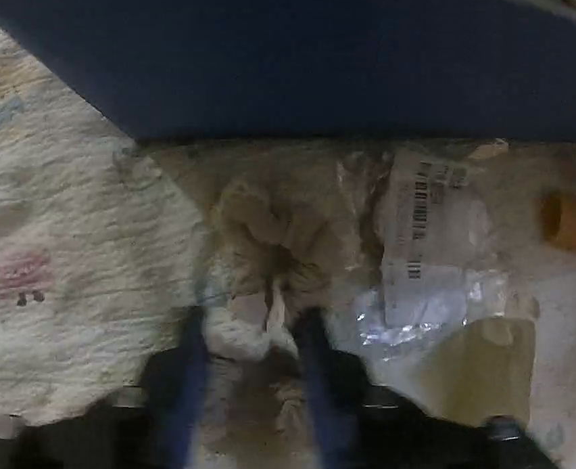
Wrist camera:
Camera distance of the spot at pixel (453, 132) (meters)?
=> 0.128
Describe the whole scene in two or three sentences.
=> A blurry dark gripper reaches in from the bottom over a pale, stained surface, with a fuzzy beige item in front of it. To the right are a clear plastic wrapper with a barcode label, a yellowish translucent piece and part of an orange object. A large dark blue object with a straight edge spans most of the top.
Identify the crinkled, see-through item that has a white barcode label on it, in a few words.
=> A clear plastic wrapper
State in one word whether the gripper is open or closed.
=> Open
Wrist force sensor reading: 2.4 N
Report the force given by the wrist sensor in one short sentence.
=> The wrist sensor reads a force of 2.4 N.
